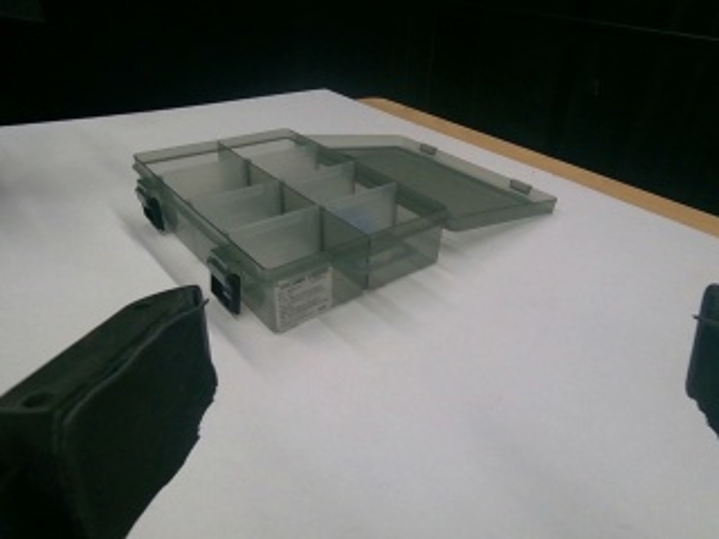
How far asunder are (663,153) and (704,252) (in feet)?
5.687

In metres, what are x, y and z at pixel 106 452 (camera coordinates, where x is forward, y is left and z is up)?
(0.064, 0.032, -0.023)

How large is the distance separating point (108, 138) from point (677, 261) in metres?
0.536

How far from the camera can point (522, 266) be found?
0.330 metres

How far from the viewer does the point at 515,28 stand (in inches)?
46.80

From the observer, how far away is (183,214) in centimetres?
30.9

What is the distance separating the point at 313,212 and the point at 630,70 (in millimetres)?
1849

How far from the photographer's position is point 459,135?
24.32 inches

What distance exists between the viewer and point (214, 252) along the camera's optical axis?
27.4 cm

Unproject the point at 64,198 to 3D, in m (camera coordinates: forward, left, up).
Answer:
(0.396, 0.227, 0.055)

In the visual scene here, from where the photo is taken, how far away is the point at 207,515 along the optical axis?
7.13 inches

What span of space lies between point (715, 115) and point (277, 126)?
5.673ft

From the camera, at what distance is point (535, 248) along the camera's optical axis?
352 millimetres

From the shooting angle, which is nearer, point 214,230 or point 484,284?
point 214,230

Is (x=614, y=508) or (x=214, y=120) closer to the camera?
(x=614, y=508)

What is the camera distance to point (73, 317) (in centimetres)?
27.3

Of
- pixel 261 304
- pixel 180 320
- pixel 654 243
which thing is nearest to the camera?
pixel 180 320
